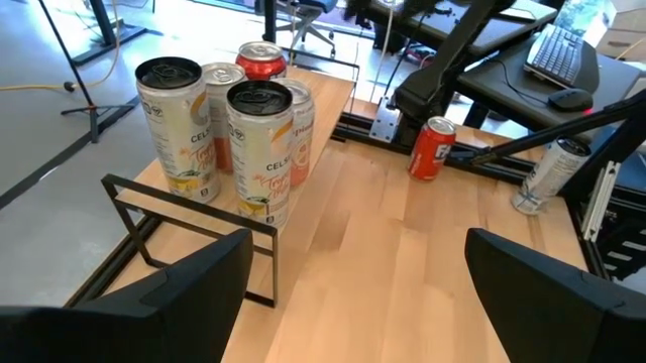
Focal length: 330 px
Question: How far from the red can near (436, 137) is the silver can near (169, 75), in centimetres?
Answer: roughly 46.0 centimetres

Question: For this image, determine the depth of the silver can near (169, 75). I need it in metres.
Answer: I'd say 0.282 metres.

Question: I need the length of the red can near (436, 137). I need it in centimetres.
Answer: It's about 12.6 centimetres long.

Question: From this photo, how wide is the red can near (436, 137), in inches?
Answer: That'd be about 2.5 inches.

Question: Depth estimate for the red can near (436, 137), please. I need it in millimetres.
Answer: About 594 millimetres from the camera.

